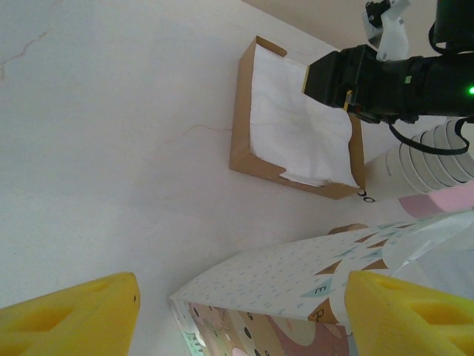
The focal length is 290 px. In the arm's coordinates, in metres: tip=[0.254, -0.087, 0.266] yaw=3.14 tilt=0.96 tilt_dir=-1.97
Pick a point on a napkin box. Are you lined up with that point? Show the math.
Napkin box: pixel (240, 147)
Going straight down, the gripper lands at: (125, 297)
Gap right in the image ≈ 0.117 m
Gap up in the image ≈ 0.184 m
Image right, in the arm's axes = (cos(yaw), sin(yaw)) = (cos(3.14), sin(3.14)) = (-1.000, 0.002)
Image up, in the arm's axes = (-sin(yaw), cos(yaw)) = (-0.002, -1.000)
Move = gap right × image right + gap up × image up = 0.117 × (-1.000, 0.002) + 0.184 × (-0.002, -1.000) = (-0.117, -0.184) m
Goal = tip + move = (0.254, -0.087) + (-0.117, -0.184) = (0.137, -0.271) m
Length of the move = √((-0.117)² + (-0.184)²) = 0.218 m
Lined up (within 0.02 m)? 0.218 ≥ 0.02, so no
